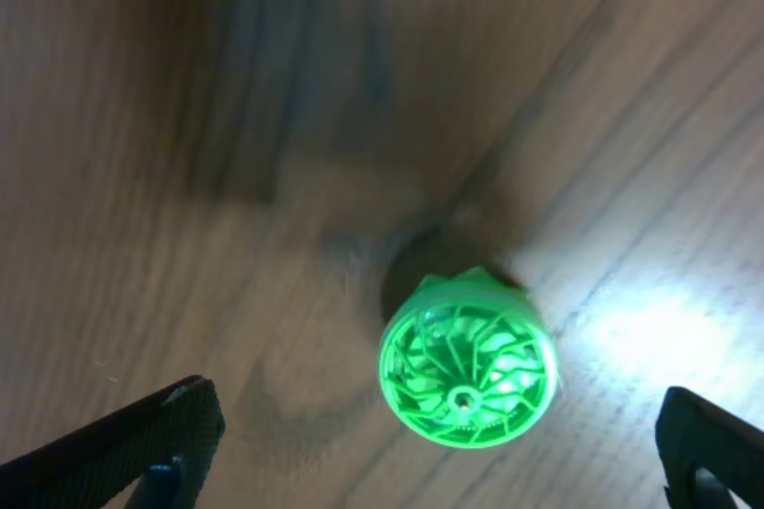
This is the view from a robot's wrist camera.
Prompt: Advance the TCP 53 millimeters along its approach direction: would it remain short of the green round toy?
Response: No.

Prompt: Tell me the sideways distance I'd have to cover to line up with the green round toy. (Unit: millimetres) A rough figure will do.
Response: Right 10 millimeters.

